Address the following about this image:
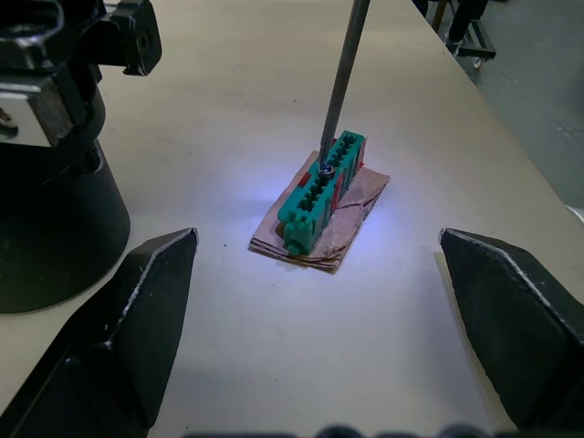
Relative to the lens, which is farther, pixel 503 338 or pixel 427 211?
pixel 427 211

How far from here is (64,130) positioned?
0.063m

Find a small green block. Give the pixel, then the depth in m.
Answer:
(321, 191), 0.107 m

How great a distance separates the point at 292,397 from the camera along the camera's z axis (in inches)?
3.17

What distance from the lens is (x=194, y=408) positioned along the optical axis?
0.078m

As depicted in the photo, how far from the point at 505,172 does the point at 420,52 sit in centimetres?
11.0

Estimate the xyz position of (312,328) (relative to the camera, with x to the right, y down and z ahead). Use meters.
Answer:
(0.006, 0.029, 0.092)

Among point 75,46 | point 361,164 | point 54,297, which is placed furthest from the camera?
point 361,164

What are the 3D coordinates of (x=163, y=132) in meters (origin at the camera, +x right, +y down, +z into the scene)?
(-0.051, -0.034, 0.143)

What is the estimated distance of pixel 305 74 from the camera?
181 millimetres

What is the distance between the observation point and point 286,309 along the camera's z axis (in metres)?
0.095

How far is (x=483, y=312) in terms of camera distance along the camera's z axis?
76 mm

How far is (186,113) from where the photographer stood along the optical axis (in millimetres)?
153

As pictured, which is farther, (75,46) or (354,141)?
(354,141)

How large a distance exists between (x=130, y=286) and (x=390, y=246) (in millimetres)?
77

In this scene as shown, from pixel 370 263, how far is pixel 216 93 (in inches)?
4.33

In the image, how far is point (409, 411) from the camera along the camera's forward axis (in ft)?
0.261

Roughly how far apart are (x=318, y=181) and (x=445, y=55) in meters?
0.158
